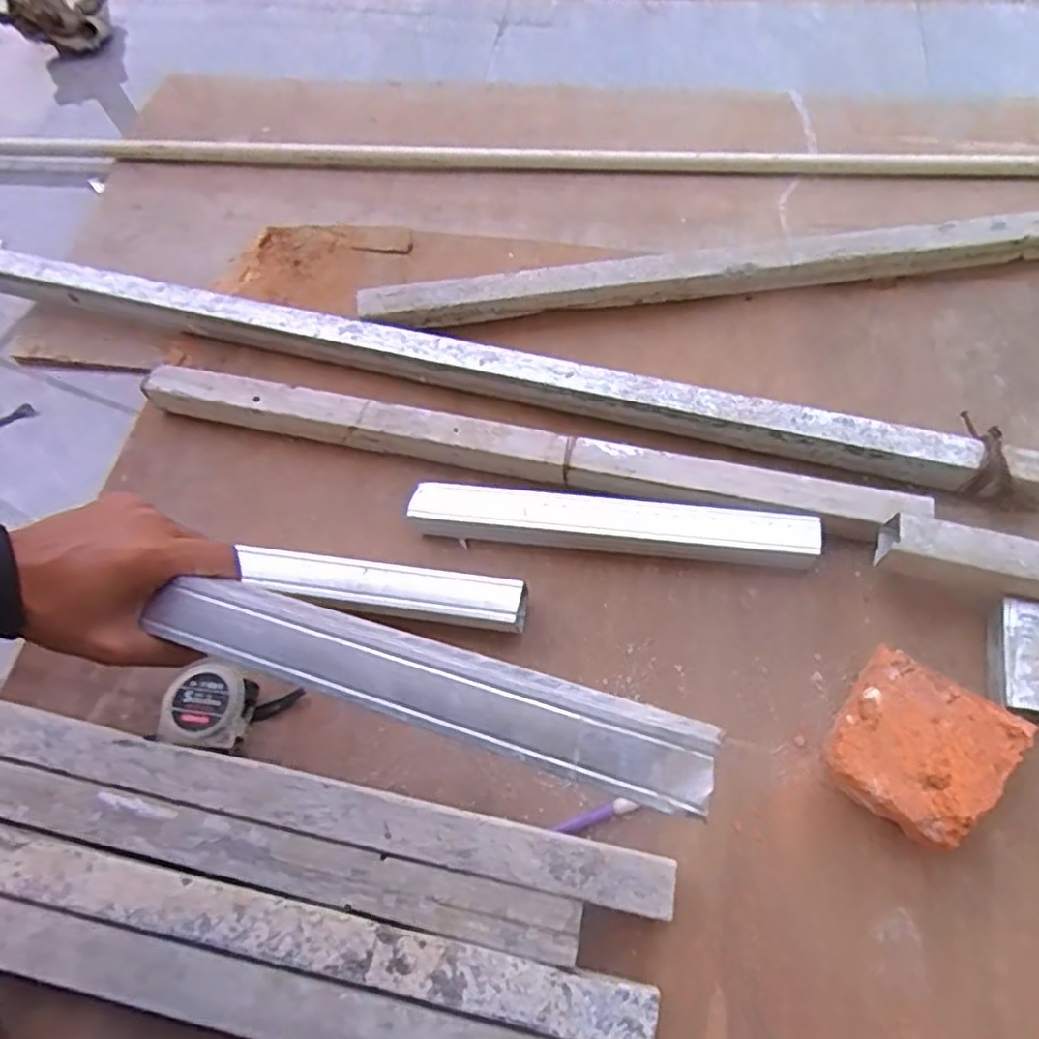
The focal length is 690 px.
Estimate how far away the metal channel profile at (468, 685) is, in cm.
33.8
